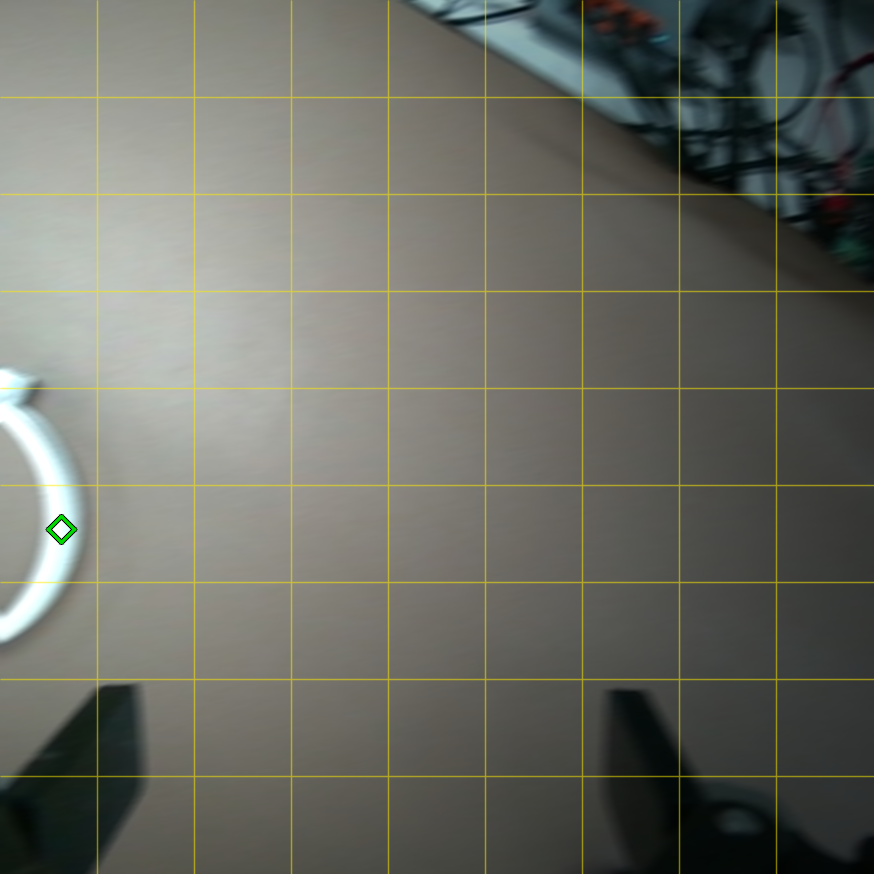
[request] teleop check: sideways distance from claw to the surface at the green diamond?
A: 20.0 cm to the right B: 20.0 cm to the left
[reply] B
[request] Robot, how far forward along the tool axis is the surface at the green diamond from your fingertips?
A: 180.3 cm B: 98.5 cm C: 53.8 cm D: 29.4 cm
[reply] D
